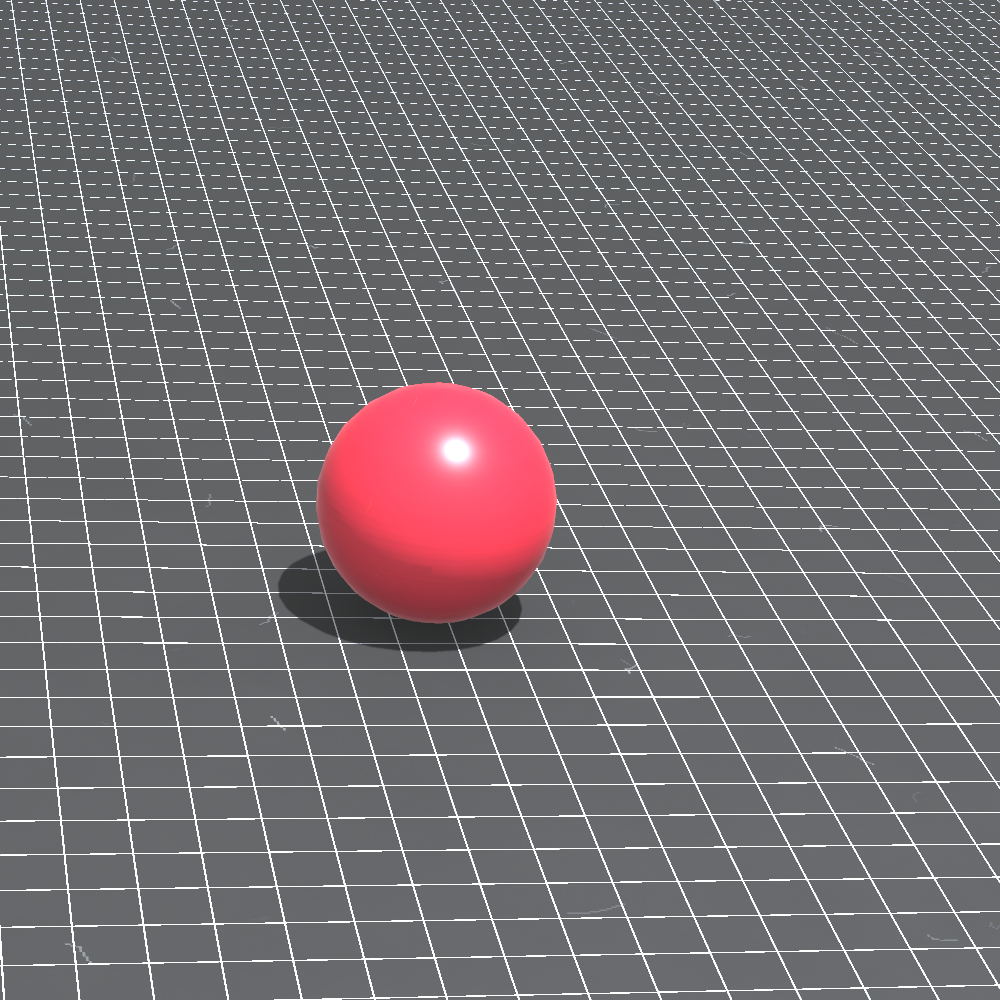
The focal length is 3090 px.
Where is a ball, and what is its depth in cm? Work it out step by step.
Pixel: (436, 503)
Edges: (316, 503), (556, 503)
Size in pixels = 556 - 316 = 240 px
Actual size ≈ 5.6 cm
Depth = focal length · actual size / size in pixels = 3090 · 5.6 / 240 = 72.1 cm
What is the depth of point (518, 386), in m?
0.88
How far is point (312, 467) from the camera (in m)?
0.81
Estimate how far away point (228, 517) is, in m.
0.78
